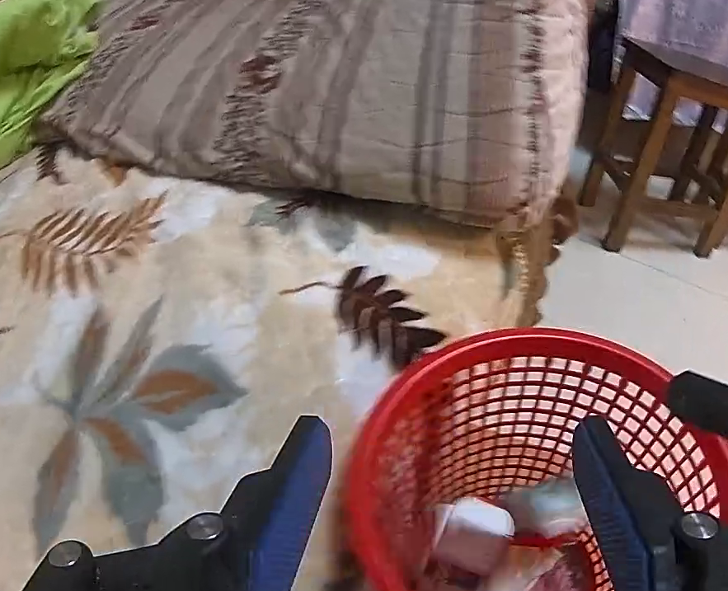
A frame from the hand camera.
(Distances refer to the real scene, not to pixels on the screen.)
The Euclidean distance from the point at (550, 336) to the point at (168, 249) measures 28.7 cm.
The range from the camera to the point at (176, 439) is 25.7 cm.
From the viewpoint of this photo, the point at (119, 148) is 47.7 cm away.
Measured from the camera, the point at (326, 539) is 23.6 cm away.
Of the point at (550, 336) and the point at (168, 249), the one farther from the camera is the point at (168, 249).
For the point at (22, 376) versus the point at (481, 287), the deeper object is the point at (481, 287).
